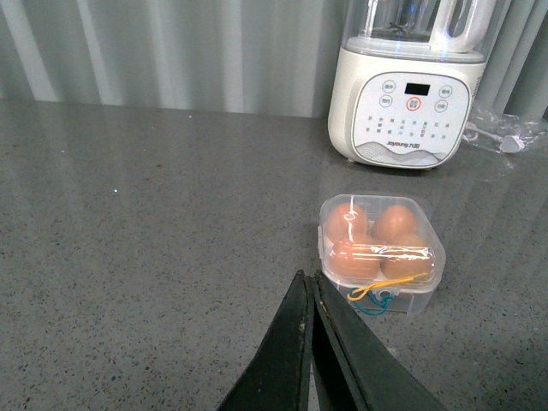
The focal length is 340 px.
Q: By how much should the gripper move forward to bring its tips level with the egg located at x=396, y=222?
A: 19.1 centimeters
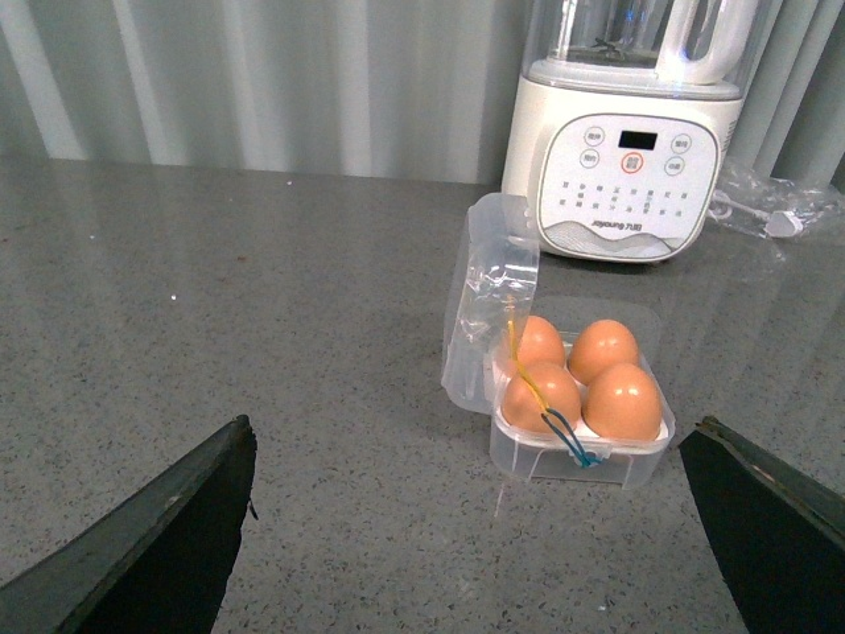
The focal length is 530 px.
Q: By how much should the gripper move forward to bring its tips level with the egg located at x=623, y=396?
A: 14.3 centimeters
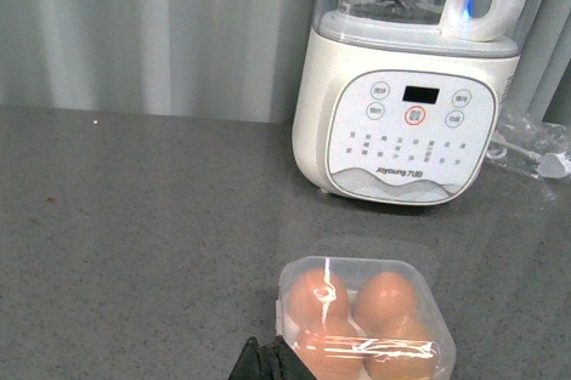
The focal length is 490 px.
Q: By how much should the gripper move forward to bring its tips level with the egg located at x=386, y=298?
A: 18.3 centimeters
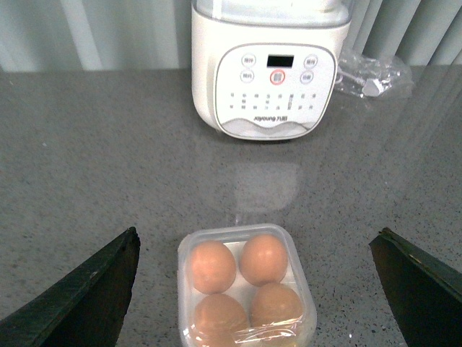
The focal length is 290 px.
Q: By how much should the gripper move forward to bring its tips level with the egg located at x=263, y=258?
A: 9.2 centimeters
